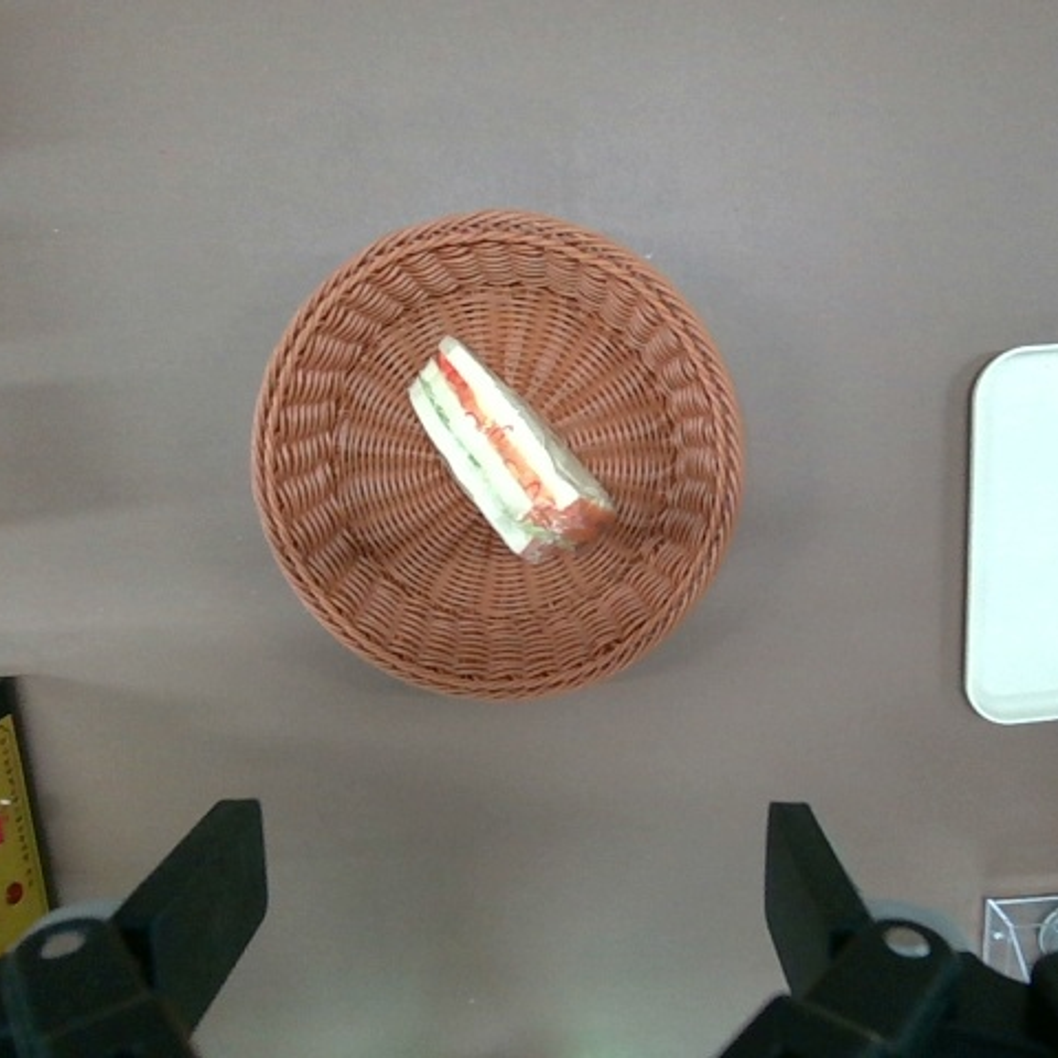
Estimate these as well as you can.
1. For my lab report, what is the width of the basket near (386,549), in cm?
28.9 centimeters.
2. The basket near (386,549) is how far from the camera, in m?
0.562 meters.
